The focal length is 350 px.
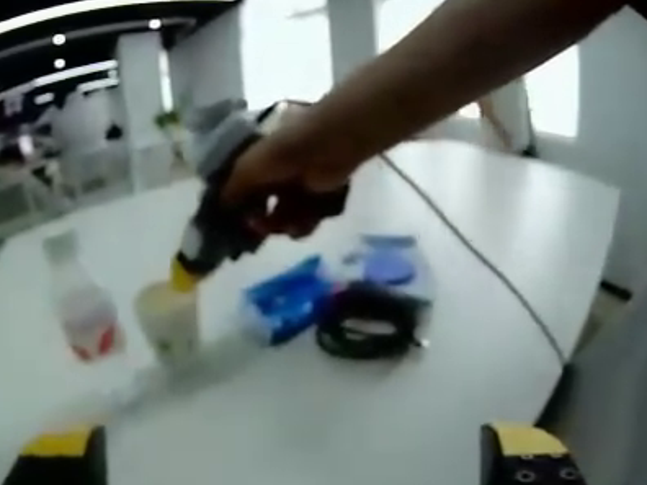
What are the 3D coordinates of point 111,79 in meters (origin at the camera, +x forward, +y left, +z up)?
(4.608, 3.427, 2.907)

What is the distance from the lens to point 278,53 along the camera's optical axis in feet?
12.525

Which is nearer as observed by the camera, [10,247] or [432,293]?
[432,293]

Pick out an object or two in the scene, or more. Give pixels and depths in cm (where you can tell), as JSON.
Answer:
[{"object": "blue packet", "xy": [288, 299], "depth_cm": 41.3}, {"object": "pale cup", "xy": [167, 319], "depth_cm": 29.3}, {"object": "water bottle", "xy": [84, 311]}]

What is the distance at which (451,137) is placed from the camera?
260.3 centimetres

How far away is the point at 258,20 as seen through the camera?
3.851 m

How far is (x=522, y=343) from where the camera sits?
349mm

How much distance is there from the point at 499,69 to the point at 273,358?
32.7 cm

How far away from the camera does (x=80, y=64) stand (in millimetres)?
4159

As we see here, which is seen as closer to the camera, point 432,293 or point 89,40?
point 432,293

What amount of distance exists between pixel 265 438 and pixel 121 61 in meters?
5.971

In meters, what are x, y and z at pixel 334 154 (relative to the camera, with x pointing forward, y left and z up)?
(0.231, -0.008, 0.060)

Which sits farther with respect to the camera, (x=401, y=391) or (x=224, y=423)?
(x=401, y=391)

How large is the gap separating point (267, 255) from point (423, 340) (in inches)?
11.90

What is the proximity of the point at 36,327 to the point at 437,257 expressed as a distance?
64.4cm

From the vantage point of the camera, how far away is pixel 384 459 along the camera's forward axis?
0.753 feet

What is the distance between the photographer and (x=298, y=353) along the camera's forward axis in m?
0.351

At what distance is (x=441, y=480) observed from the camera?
8.13 inches
